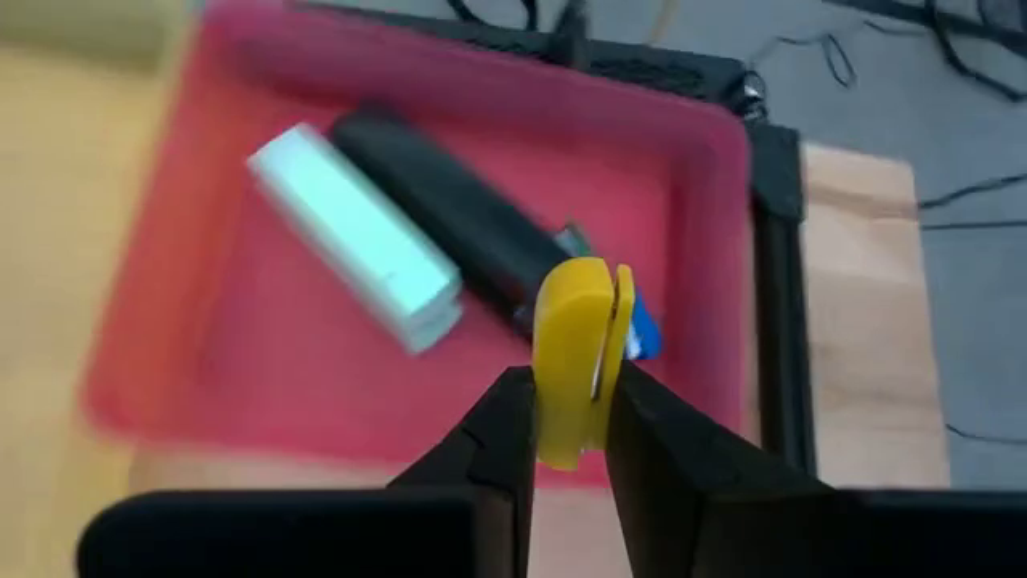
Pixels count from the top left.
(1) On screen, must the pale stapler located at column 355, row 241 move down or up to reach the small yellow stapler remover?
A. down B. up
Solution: A.
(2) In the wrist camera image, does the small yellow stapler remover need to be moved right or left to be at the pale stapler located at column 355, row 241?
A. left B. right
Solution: A.
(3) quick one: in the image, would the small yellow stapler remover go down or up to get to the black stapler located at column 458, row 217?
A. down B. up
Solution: B.
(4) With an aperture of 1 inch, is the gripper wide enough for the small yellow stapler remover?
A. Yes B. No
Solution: A.
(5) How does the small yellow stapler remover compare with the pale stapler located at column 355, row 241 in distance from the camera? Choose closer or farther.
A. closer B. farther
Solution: A.
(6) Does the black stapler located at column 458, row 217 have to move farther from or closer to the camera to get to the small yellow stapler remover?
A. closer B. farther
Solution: A.
